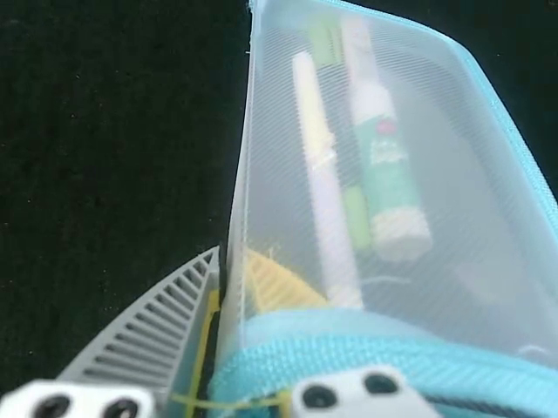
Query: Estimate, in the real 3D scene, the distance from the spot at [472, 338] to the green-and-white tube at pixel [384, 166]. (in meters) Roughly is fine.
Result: About 0.09 m
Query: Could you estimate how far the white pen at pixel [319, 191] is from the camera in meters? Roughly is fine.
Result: About 0.19 m
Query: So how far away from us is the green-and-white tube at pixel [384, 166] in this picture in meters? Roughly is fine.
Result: About 0.20 m
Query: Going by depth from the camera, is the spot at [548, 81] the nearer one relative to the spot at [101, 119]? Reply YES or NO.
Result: NO
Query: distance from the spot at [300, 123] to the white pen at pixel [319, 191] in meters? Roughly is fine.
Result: About 0.04 m
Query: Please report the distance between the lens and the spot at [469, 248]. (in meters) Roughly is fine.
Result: About 0.19 m
